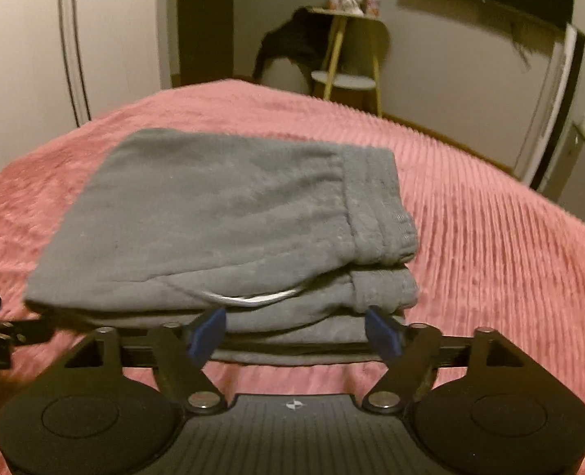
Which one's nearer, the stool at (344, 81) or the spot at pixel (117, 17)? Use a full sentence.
Between the stool at (344, 81) and the spot at pixel (117, 17), the one closer to the camera is the spot at pixel (117, 17).
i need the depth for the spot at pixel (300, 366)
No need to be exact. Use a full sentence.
The spot at pixel (300, 366) appears at a camera distance of 22 cm.
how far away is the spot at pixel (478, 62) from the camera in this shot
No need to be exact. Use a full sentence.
The spot at pixel (478, 62) has a depth from the camera of 120 cm.
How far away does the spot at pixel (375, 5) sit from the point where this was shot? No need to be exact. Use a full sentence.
In camera coordinates, the spot at pixel (375, 5) has a depth of 114 cm.
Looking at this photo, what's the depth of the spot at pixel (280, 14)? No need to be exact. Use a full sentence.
From where the picture was taken, the spot at pixel (280, 14) is about 176 cm away.
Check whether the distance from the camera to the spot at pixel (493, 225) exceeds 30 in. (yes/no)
no
